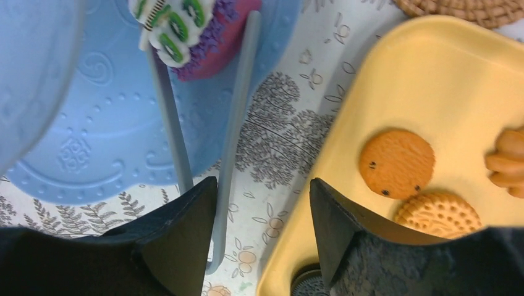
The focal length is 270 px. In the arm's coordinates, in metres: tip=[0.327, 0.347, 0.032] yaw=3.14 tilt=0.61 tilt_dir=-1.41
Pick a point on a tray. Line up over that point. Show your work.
Tray: at (439, 83)
Going straight down, the gripper lands at: (267, 169)
Offset right in the picture ≈ 0.095 m
Offset up in the picture ≈ 0.053 m
Picture right, in the arm's axes = (cos(yaw), sin(yaw)) = (cos(3.14), sin(3.14)) = (-1.000, 0.002)
Picture up, in the arm's axes = (-sin(yaw), cos(yaw)) = (-0.002, -1.000)
Move = offset right · picture right + offset up · picture up = 0.095 · (-1.000, 0.002) + 0.053 · (-0.002, -1.000) = (-0.095, -0.053) m
Target = tip + move = (0.327, 0.347) + (-0.095, -0.053) = (0.232, 0.294) m
Distance to move = √((-0.095)² + (-0.053)²) = 0.109 m
Lined up before moving (within 0.02 m)? 0.109 ≥ 0.02, so no
